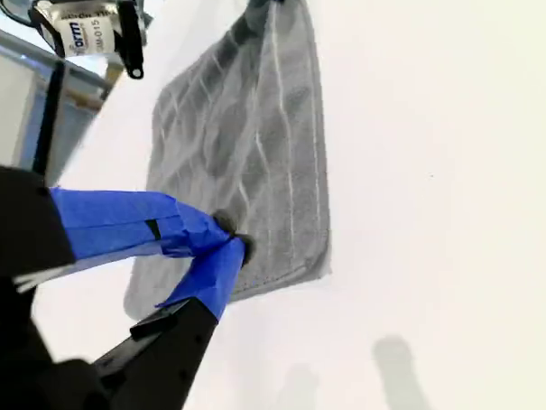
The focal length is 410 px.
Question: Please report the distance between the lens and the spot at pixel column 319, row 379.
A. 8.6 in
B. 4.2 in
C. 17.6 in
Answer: A. 8.6 in

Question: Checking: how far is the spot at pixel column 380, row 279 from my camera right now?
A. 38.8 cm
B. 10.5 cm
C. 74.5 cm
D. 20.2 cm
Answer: D. 20.2 cm

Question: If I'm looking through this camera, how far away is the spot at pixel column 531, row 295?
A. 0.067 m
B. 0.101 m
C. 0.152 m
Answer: C. 0.152 m

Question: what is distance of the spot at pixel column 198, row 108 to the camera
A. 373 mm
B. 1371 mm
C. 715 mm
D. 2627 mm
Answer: A. 373 mm

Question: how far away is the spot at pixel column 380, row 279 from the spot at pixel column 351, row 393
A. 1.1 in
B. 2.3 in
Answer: B. 2.3 in

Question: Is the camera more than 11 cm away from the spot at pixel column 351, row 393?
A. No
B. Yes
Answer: B. Yes

